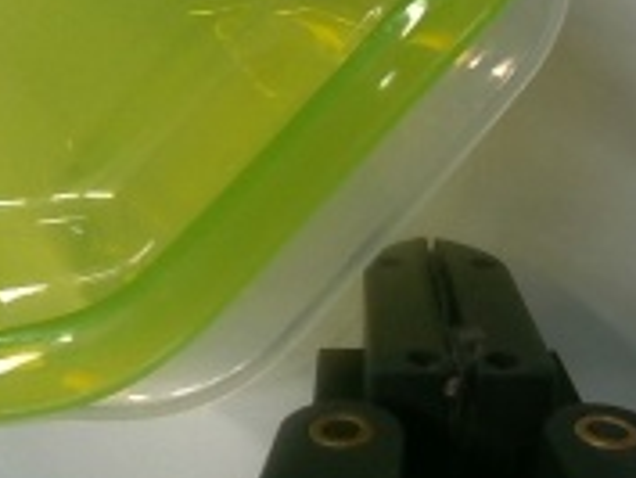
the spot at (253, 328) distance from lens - 11.7 cm.
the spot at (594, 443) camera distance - 6.8 cm.
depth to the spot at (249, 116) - 13.5 cm.
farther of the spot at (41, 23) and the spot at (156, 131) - The spot at (41, 23).
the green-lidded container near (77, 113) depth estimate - 15.6 cm.
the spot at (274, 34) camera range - 14.5 cm.
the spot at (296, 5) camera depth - 14.6 cm.
